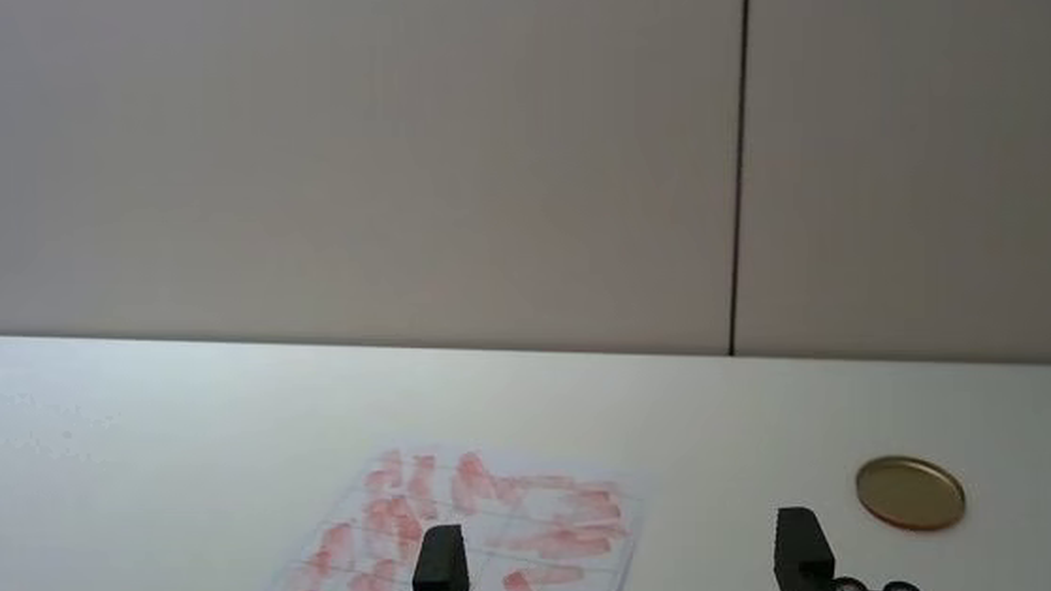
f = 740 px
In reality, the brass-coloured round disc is 65 mm wide.
